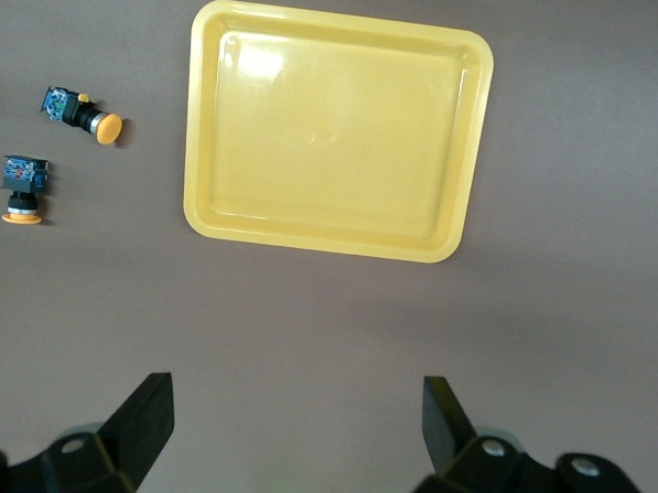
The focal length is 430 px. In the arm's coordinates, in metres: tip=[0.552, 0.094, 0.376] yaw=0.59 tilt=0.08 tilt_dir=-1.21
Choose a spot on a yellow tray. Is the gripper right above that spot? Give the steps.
Yellow tray: at (335, 124)
Where the gripper would land: (323, 219)
Error right in the picture ≈ 0.016 m
Error up in the picture ≈ 0.116 m
Picture right, in the arm's axes = (cos(yaw), sin(yaw)) = (cos(0.59), sin(0.59)) = (0.831, 0.556)
Picture up, in the arm's axes = (-sin(yaw), cos(yaw)) = (-0.556, 0.831)
Move = error right × picture right + error up × picture up = 0.016 × (0.831, 0.556) + 0.116 × (-0.556, 0.831) = (-0.051, 0.105) m
Target = tip + move = (0.552, 0.094) + (-0.051, 0.105) = (0.501, 0.199) m
Distance to move = √((-0.051)² + 0.105²) = 0.117 m
Lined up (within 0.02 m)? 0.117 ≥ 0.02, so no
